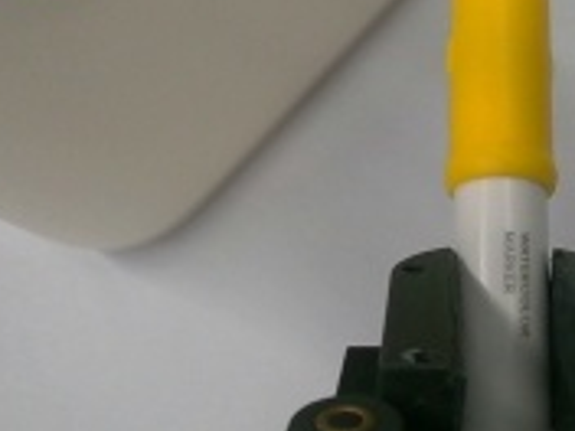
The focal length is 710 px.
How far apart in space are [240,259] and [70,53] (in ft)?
0.244

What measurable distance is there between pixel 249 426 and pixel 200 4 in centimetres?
10.1

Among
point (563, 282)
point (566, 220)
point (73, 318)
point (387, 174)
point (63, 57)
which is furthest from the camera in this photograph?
point (73, 318)

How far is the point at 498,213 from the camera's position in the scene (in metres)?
0.095

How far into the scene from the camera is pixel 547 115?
0.103m

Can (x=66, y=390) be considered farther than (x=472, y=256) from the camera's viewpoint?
Yes

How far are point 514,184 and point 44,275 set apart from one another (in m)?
0.167

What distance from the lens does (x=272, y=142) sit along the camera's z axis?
0.701 feet

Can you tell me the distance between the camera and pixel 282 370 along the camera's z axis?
0.185 m

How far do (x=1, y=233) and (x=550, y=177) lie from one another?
18.7cm

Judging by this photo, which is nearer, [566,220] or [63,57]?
[63,57]

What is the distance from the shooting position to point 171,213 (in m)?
0.201

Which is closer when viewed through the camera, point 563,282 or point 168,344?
point 563,282

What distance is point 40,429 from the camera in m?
0.206

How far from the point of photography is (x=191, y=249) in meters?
0.210

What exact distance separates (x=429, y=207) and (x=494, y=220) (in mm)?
93

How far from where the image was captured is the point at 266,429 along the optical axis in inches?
7.10

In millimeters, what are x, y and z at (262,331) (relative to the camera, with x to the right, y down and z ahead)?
(-6, 31, 191)

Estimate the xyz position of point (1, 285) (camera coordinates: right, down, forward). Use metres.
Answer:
(-0.083, 0.021, 0.231)

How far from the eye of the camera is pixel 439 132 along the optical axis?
0.636 feet

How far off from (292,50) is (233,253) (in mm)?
57

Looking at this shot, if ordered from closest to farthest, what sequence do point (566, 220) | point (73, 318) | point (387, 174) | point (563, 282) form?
point (563, 282) → point (566, 220) → point (387, 174) → point (73, 318)

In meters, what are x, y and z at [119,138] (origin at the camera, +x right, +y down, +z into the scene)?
(-0.037, -0.017, 0.172)
